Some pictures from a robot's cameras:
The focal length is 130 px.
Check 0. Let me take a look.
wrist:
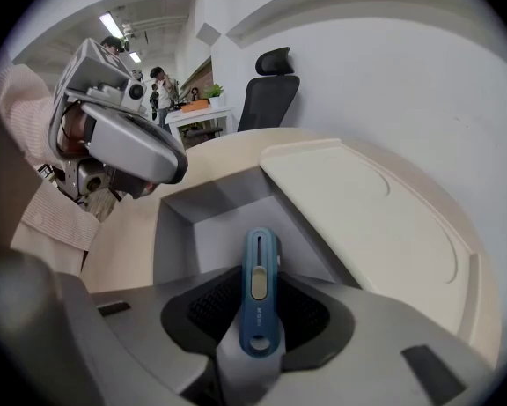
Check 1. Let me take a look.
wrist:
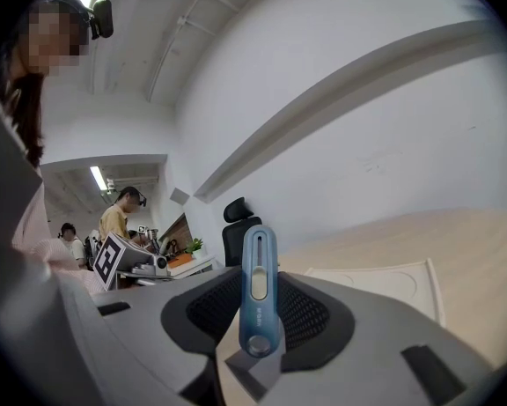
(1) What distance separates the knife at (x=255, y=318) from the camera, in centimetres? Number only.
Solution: 9.1
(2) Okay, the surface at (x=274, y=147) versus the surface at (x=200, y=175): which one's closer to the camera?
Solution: surface at (x=274, y=147)
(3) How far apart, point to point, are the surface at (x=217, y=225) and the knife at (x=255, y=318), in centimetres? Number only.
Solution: 152.3
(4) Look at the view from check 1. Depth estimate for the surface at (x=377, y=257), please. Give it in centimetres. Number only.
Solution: 30.3
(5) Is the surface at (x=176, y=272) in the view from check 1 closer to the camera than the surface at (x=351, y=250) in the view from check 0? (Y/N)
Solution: N
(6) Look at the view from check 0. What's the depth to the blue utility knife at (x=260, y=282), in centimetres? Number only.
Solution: 9.9
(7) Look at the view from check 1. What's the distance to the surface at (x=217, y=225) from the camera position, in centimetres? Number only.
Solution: 154.1
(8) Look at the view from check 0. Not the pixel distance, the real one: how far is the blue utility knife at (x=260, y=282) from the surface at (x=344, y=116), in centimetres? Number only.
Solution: 80.3
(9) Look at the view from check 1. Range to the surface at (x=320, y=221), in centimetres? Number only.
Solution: 75.5
